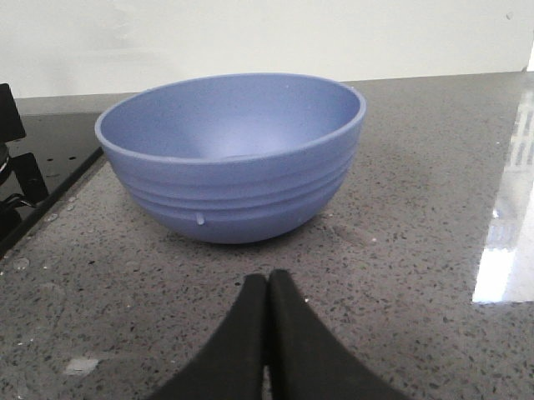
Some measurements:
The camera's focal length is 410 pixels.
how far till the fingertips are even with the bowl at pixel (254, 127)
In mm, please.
205 mm from the fingertips.
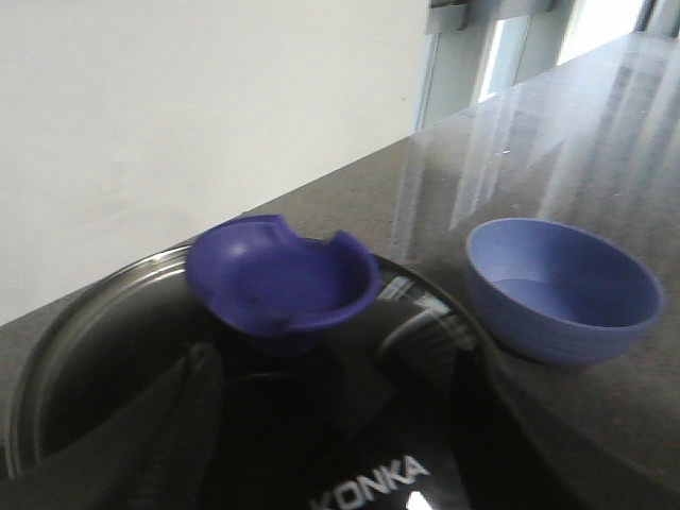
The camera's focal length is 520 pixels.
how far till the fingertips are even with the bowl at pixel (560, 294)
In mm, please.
318 mm from the fingertips.
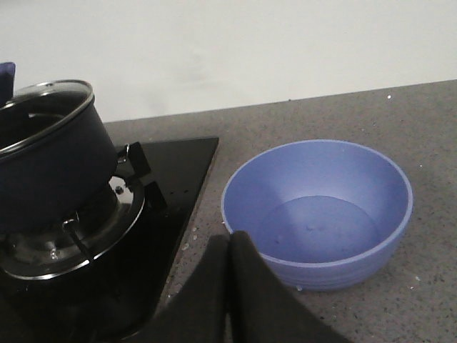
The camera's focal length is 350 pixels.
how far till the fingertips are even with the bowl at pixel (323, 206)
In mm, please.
210 mm from the fingertips.
